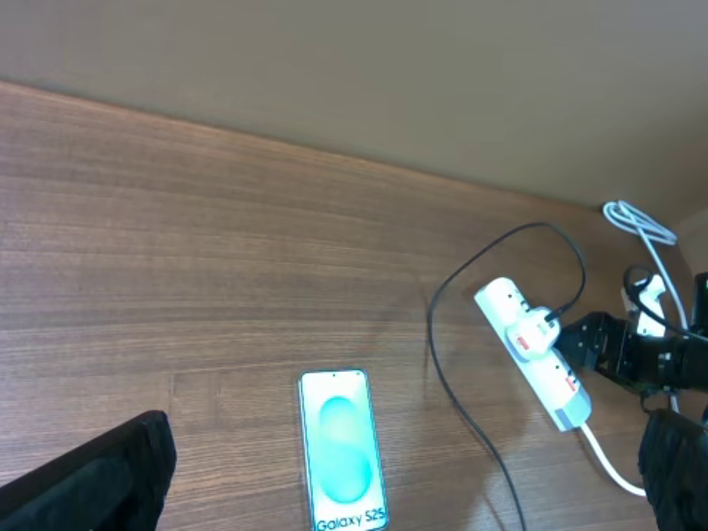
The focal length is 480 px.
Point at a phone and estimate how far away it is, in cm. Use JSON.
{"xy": [341, 444], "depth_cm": 44.3}
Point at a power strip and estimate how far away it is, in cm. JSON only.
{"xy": [550, 376], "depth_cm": 59.5}
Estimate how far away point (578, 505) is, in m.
0.557
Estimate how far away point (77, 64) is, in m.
0.450
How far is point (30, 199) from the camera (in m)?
0.411
